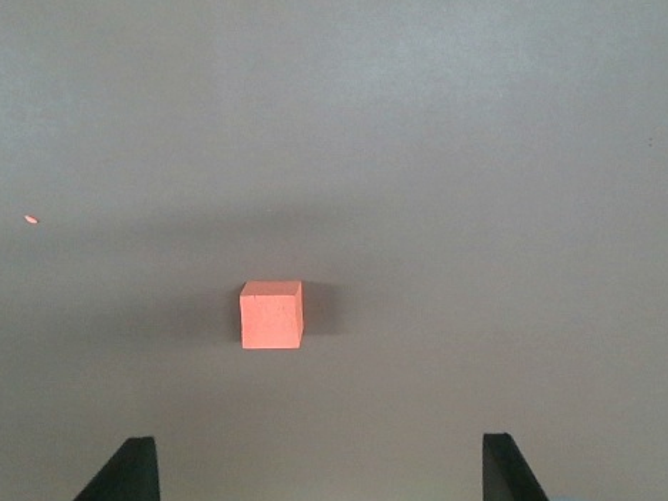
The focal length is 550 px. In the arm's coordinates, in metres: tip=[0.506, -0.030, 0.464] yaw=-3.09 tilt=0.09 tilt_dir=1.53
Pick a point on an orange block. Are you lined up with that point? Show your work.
Orange block: pixel (270, 317)
Where the gripper would land: (347, 209)
Error right in the image ≈ -0.083 m
Error up in the image ≈ -0.107 m
Image right, in the arm's axes = (cos(yaw), sin(yaw)) = (cos(-3.09), sin(-3.09)) = (-0.999, -0.052)
Image up, in the arm's axes = (-sin(yaw), cos(yaw)) = (0.052, -0.999)
Move = error right · image right + error up · image up = -0.083 · (-0.999, -0.052) + (-0.107) · (0.052, -0.999) = (0.077, 0.111) m
Target = tip + move = (0.506, -0.030) + (0.077, 0.111) = (0.583, 0.081) m
Length of the move = √(0.077² + 0.111²) = 0.135 m
Lined up (within 0.02 m)? 0.135 ≥ 0.02, so no
